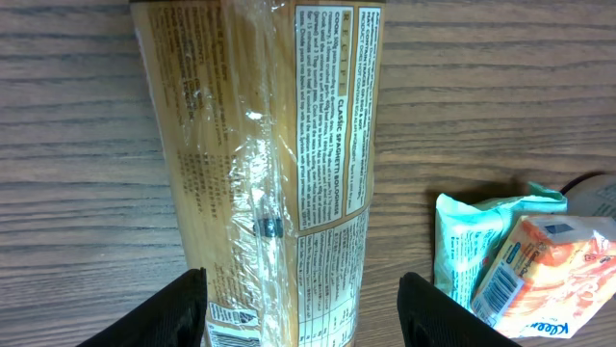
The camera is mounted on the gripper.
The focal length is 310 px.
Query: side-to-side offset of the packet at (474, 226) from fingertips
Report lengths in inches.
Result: Right by 3.5 inches.
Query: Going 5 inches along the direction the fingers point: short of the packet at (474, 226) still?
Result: No.
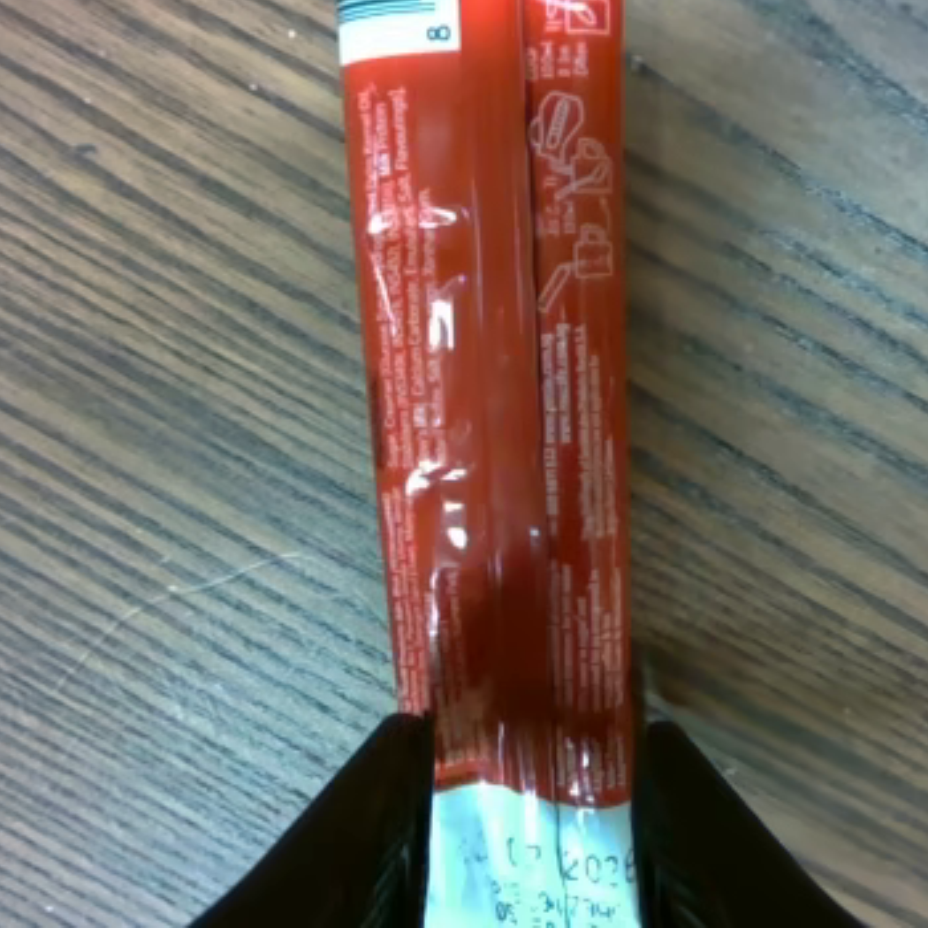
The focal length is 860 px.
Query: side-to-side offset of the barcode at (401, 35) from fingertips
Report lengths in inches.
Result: Left by 0.5 inches.
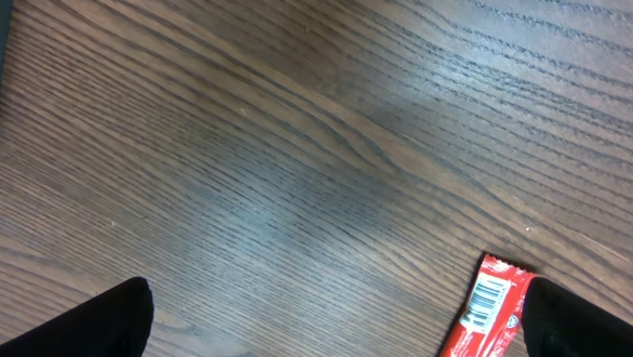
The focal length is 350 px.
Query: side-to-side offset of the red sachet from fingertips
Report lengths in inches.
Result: Right by 3.4 inches.
